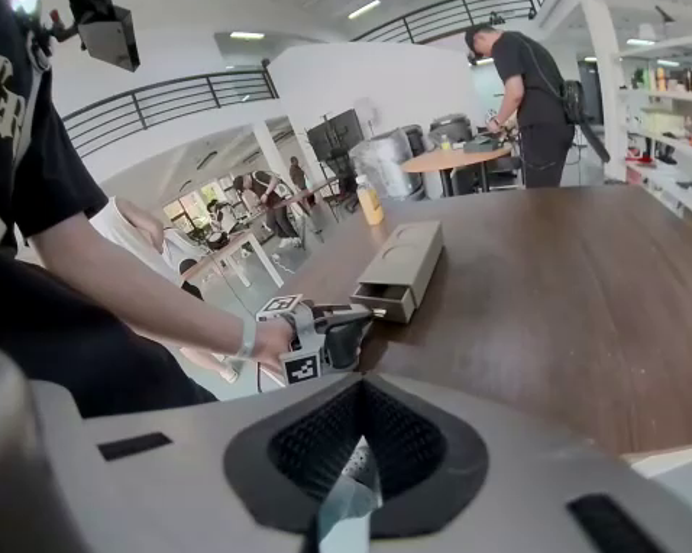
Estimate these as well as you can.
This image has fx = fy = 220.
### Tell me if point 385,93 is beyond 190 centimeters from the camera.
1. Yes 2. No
1. Yes

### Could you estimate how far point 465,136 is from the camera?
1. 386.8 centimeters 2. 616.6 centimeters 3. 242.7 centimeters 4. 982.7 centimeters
3. 242.7 centimeters

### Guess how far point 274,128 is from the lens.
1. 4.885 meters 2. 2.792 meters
1. 4.885 meters

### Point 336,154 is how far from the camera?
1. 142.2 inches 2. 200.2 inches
1. 142.2 inches

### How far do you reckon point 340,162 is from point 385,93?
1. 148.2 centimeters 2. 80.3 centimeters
1. 148.2 centimeters

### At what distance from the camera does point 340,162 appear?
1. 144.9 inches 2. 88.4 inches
1. 144.9 inches

